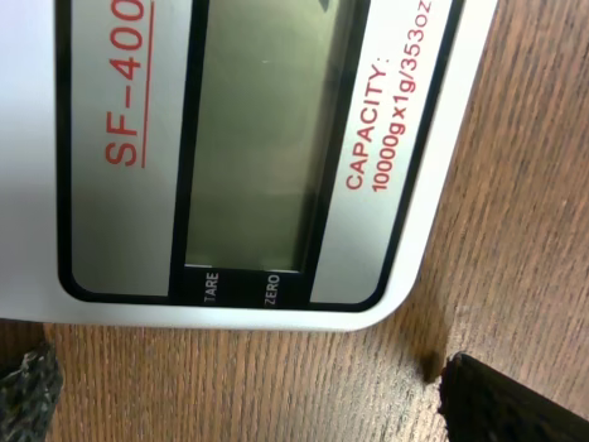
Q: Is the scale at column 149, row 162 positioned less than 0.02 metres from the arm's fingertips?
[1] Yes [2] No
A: 2
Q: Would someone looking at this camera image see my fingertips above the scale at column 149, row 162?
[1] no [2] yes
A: 1
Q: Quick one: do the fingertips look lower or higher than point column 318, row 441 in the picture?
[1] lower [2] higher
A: 2
